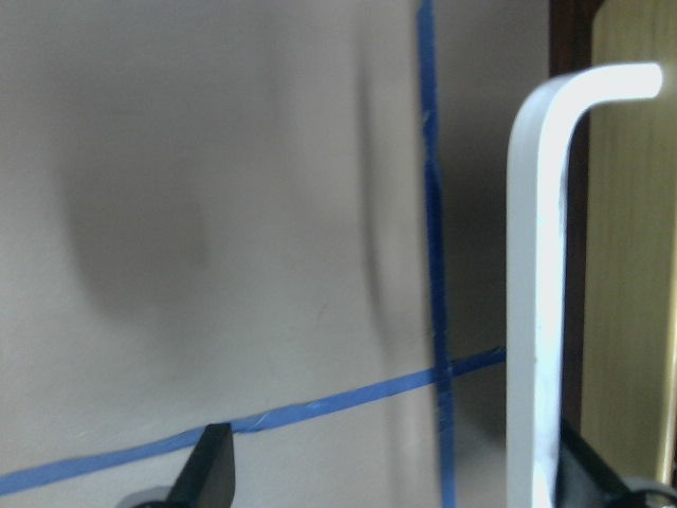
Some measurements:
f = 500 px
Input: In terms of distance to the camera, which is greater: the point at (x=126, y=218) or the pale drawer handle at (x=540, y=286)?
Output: point at (x=126, y=218)
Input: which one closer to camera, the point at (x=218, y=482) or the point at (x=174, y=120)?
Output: point at (x=218, y=482)
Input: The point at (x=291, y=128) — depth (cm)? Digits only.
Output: 23.6
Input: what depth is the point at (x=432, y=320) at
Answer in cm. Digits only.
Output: 29.3
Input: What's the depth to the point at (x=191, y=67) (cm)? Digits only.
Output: 21.2
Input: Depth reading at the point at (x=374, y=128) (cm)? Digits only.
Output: 25.2
